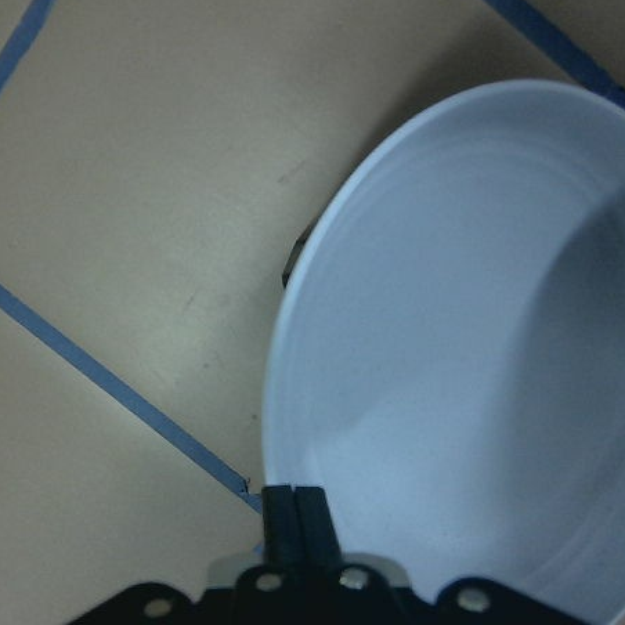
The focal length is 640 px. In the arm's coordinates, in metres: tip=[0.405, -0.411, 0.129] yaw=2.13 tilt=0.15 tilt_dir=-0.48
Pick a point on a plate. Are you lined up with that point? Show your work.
Plate: at (474, 372)
Going straight down, the gripper lands at: (300, 462)
Gap right in the image: about 0.061 m
Gap up in the image: about 0.013 m
Image right, in the arm's axes = (cos(yaw), sin(yaw)) = (cos(2.13), sin(2.13)) = (-0.531, 0.848)
Image up, in the arm's axes = (-sin(yaw), cos(yaw)) = (-0.848, -0.531)
Move = gap right * image right + gap up * image up = 0.061 * (-0.531, 0.848) + 0.013 * (-0.848, -0.531) = (-0.043, 0.045) m
New position = tip + move = (0.405, -0.411) + (-0.043, 0.045) = (0.362, -0.366) m
Length of the move = sqrt((-0.043)^2 + 0.045^2) = 0.062 m
Lined up (within 0.02 m)? 0.062 >= 0.02, so no
